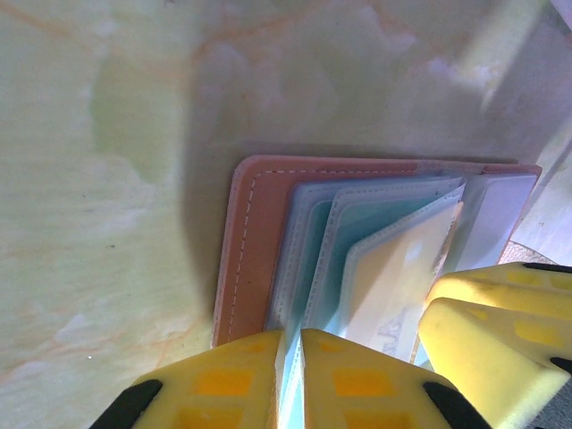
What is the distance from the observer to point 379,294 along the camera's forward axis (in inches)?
4.44

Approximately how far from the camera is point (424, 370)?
0.07 metres

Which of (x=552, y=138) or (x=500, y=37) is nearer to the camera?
(x=500, y=37)

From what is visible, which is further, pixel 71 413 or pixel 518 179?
pixel 518 179

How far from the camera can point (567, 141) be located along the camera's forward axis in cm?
18.7

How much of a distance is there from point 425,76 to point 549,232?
21.9 cm

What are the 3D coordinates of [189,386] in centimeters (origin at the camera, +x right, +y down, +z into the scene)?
(-1.7, 3.1, 6.3)

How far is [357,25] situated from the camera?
0.246 ft

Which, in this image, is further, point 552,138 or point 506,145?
point 552,138

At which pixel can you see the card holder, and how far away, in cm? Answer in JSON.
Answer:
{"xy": [246, 259], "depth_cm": 8.0}

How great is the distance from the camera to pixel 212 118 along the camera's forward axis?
64 millimetres

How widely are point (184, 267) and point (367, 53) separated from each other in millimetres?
63

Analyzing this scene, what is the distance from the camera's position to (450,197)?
121 mm

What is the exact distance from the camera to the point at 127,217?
63 millimetres

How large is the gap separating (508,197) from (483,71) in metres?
0.06

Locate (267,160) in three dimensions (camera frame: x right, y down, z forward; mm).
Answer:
(-4, -11, 73)

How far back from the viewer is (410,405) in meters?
0.06

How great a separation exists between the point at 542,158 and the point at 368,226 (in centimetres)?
13.6
